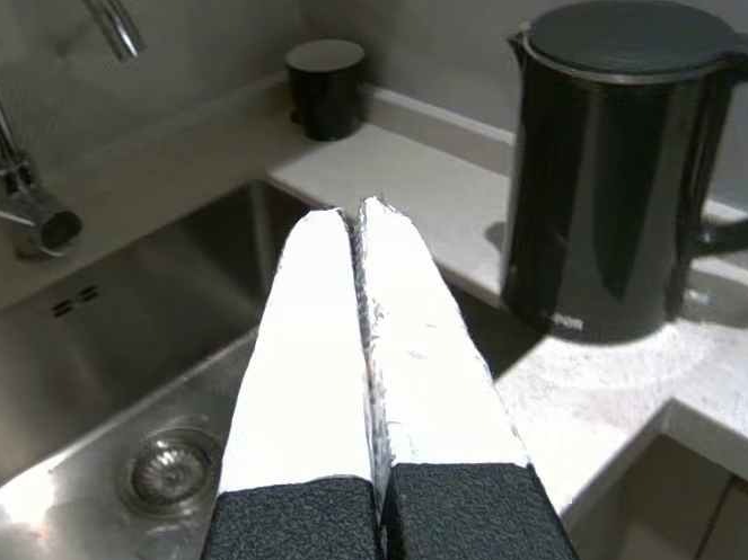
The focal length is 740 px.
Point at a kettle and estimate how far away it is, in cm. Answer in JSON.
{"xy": [631, 64], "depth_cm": 45.2}
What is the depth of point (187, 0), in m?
0.826
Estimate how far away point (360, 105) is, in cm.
88.0
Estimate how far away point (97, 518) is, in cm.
75.5
